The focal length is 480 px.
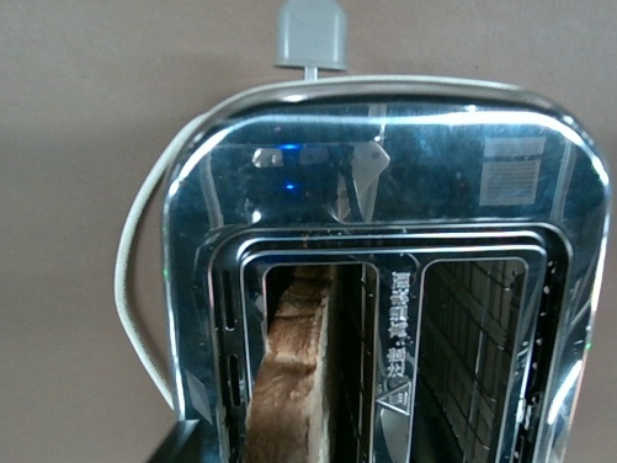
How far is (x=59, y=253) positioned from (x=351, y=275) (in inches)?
9.54

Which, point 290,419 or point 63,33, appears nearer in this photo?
point 290,419

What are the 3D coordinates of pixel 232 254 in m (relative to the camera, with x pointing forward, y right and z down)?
(0.149, -0.023, 0.007)

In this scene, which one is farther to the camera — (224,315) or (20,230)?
(20,230)

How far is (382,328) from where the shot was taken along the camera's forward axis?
160 millimetres

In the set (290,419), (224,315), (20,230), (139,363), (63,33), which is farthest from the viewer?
(139,363)

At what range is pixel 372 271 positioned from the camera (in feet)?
0.51

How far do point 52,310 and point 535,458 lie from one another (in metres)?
0.32

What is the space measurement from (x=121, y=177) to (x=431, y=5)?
228mm

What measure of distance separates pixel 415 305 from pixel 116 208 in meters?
0.24

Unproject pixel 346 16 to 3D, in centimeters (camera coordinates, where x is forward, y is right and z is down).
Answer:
(30.2, 2.4, -13.3)

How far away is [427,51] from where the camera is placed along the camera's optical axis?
1.017ft

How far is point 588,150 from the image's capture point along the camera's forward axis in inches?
5.72

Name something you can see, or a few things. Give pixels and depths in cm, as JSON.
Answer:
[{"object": "toast slice", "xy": [288, 431], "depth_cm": 12.8}]

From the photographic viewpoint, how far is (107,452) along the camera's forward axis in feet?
1.25

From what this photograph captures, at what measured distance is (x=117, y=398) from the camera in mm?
368

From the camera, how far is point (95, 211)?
32.7 centimetres

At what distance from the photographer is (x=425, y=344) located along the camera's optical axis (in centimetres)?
19.7
